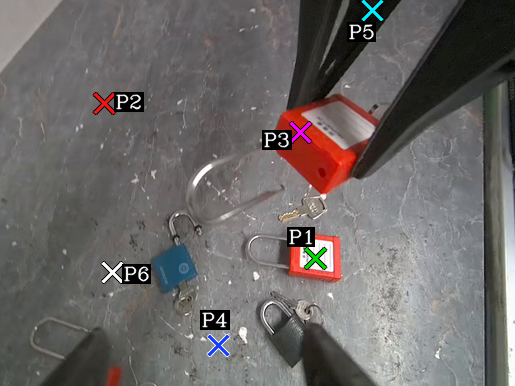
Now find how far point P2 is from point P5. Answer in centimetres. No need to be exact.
roughly 37 centimetres

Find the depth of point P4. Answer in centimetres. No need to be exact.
roughly 26 centimetres

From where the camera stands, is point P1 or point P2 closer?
point P1

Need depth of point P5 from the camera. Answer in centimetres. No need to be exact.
roughly 14 centimetres

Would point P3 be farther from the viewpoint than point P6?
no

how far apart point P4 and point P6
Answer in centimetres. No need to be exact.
roughly 13 centimetres

